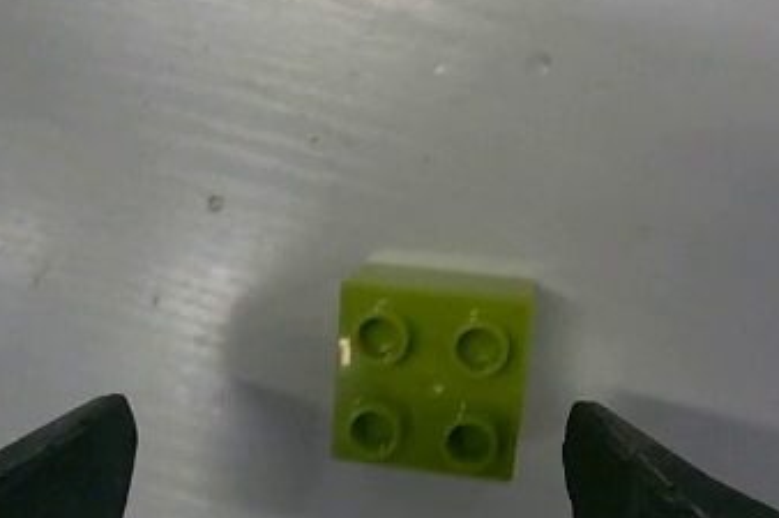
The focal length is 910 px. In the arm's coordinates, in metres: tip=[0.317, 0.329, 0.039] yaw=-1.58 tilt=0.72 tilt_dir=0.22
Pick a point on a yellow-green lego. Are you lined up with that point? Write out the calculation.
Yellow-green lego: pixel (434, 374)
Spot straight below the gripper: (349, 417)
Gap right in the image ≈ 0.014 m
Gap up in the image ≈ 0.007 m
Image right, in the arm's axes = (cos(yaw), sin(yaw)) = (cos(-1.58), sin(-1.58)) = (-0.009, -1.000)
Image up, in the arm's axes = (-sin(yaw), cos(yaw)) = (1.000, -0.009)
Move = gap right * image right + gap up * image up = 0.014 * (-0.009, -1.000) + 0.007 * (1.000, -0.009) = (0.007, -0.014) m
Target = tip + move = (0.317, 0.329) + (0.007, -0.014) = (0.324, 0.315) m
Length of the move = sqrt(0.007^2 + (-0.014)^2) = 0.016 m
Lined up (within 0.02 m)? 0.016 < 0.02, so yes
